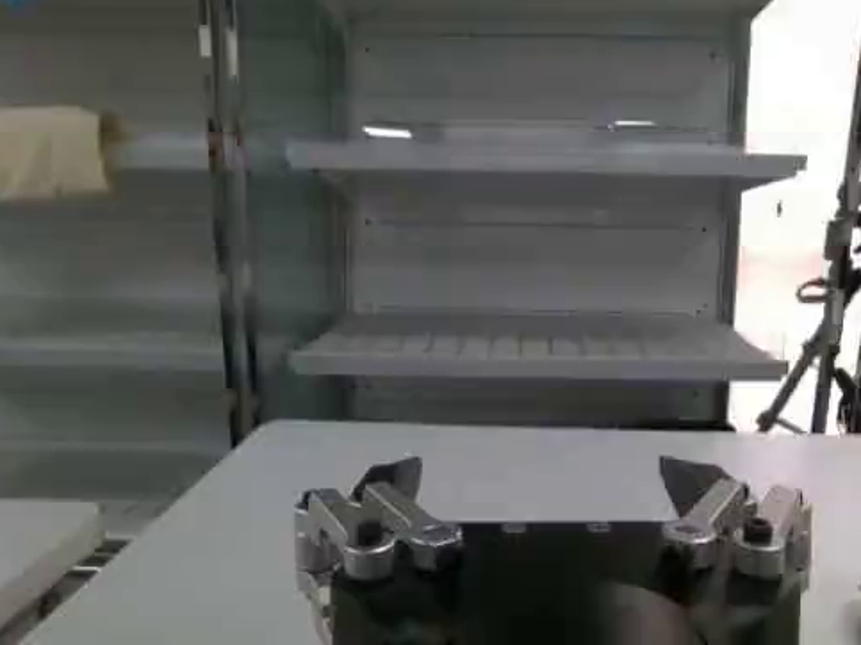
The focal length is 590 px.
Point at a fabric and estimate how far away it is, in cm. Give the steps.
Pixel: (41, 139)
Edge pixels: (43, 108), (50, 198)
Span in the image = sqrt((50 - 43)^2 + (198 - 108)^2) = 90 px
True span: about 15.3 cm
Distance = focal length * true span / span in the image = 590 * 15.3 / 90 = 100.3 cm
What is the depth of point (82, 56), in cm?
132.8
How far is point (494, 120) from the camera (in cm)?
136.4
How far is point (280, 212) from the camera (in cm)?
103.7
